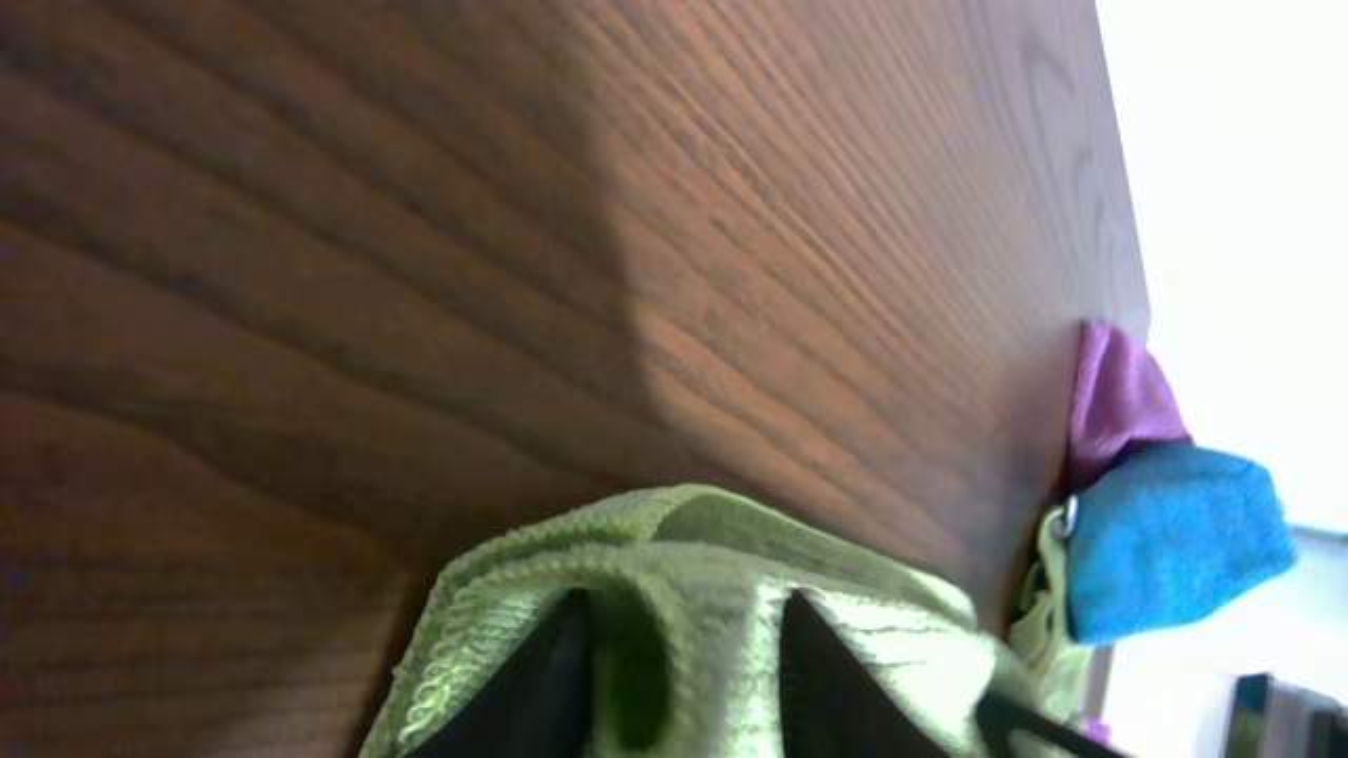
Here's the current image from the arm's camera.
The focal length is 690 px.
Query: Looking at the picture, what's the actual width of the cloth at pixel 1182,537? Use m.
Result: The cloth at pixel 1182,537 has a width of 0.141 m.
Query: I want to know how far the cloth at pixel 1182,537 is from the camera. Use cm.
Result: In camera coordinates, the cloth at pixel 1182,537 has a depth of 44.0 cm.
